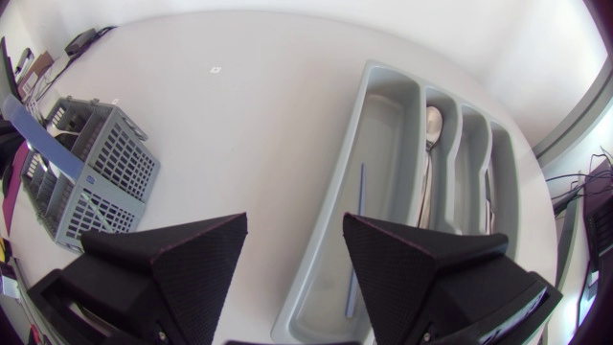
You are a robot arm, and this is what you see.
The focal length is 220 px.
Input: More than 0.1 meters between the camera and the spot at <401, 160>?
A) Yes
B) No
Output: A) Yes
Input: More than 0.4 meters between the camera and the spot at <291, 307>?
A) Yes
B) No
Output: B) No
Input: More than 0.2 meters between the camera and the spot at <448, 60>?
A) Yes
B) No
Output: A) Yes
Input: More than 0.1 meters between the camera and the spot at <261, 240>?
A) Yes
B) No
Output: A) Yes
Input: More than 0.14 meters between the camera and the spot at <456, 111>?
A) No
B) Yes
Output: B) Yes
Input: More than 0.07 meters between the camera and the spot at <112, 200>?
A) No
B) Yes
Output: B) Yes
